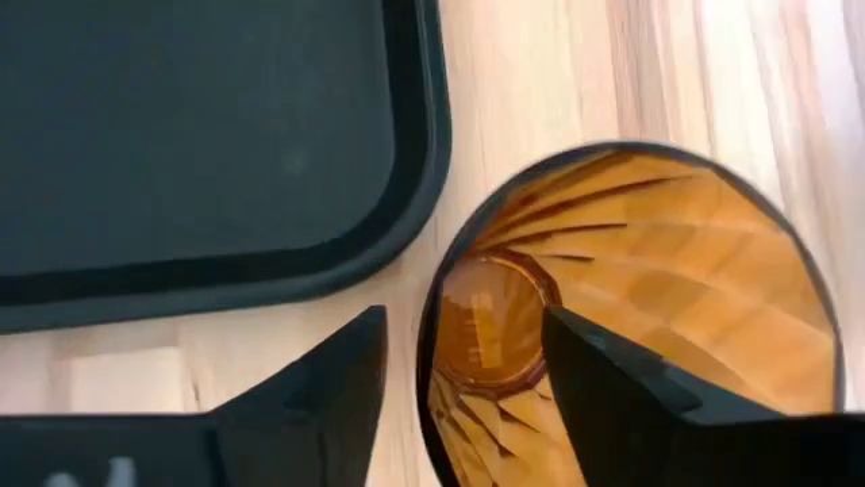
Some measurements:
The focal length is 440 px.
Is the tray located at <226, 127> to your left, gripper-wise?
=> Yes
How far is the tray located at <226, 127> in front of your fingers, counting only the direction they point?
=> 10.0 centimeters
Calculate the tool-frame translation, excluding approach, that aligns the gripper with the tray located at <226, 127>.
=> 9.9 centimeters to the left, 3.8 centimeters up
